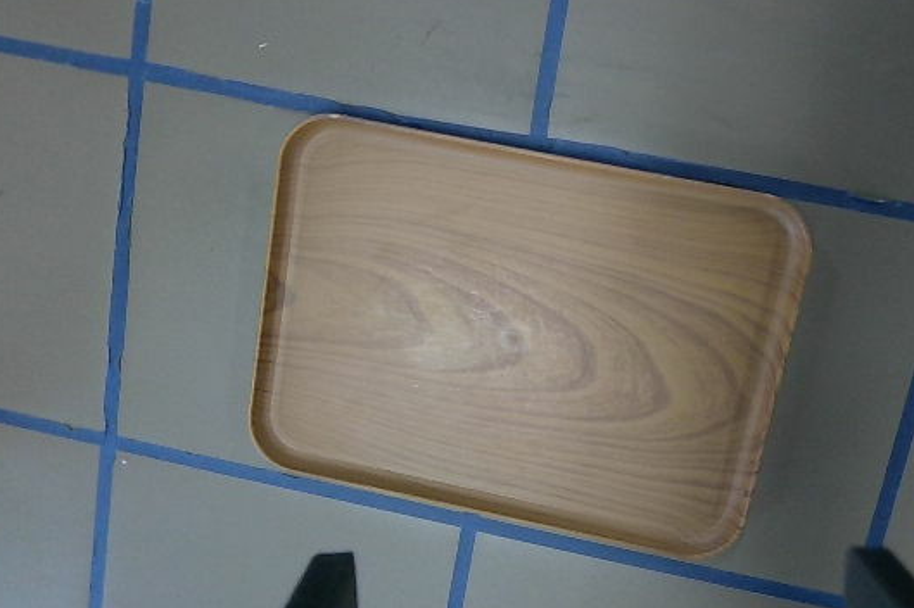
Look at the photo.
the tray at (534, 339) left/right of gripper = Left.
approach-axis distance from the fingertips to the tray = 31cm.
